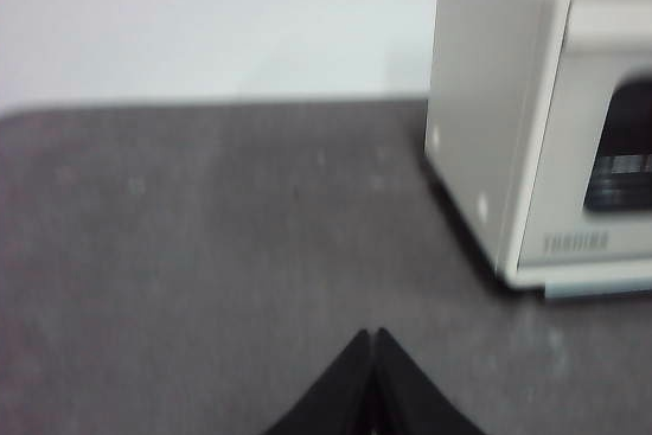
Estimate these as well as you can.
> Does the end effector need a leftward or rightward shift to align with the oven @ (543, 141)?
right
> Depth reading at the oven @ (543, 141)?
28 cm
